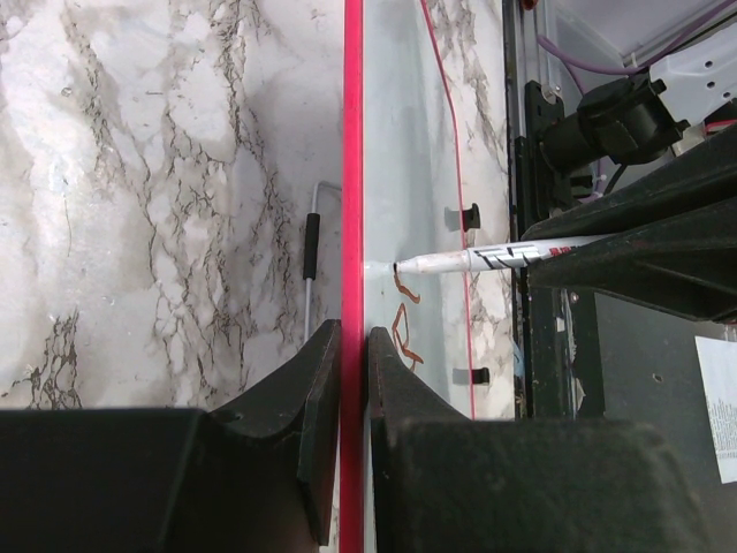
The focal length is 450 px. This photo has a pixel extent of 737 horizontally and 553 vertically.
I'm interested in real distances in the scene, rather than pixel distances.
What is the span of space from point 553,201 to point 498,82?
162 mm

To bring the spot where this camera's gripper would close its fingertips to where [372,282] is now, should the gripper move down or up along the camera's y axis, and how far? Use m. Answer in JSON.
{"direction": "up", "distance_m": 0.018}

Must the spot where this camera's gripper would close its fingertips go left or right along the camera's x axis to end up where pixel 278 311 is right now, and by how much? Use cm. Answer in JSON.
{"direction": "left", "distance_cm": 6.1}

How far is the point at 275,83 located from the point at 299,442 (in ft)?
1.179

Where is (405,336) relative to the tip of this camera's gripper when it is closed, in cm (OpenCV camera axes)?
(2.1, 0.5, 4.2)

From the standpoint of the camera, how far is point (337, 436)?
130 mm

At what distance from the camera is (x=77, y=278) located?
26.3cm

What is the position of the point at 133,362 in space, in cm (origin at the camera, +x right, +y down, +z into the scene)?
(-14.3, 4.8, 26.9)

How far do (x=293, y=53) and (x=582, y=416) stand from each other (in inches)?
18.52

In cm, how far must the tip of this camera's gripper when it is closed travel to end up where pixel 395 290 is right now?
3.9

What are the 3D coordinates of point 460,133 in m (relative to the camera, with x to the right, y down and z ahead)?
(0.096, -0.162, 0.490)

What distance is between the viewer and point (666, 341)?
2.092 feet

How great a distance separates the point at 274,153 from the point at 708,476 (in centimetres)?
70.8

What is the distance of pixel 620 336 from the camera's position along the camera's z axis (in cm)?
57.2

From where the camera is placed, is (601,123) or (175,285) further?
(601,123)

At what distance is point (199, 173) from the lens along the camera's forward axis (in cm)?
31.7

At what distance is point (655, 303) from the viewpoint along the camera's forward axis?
0.612ft

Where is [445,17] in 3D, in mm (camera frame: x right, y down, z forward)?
(86, -308, 522)

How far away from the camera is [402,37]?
9.54 inches

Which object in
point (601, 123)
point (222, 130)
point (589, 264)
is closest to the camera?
point (589, 264)

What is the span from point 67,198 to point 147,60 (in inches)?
4.66

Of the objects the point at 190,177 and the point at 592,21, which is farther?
the point at 592,21

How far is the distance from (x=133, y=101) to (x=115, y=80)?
1.7cm

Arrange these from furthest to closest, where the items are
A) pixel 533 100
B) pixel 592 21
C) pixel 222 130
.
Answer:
1. pixel 592 21
2. pixel 533 100
3. pixel 222 130

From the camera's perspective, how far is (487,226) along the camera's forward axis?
48.0 centimetres

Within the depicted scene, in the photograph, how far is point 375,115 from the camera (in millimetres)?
179

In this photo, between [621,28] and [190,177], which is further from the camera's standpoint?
[621,28]
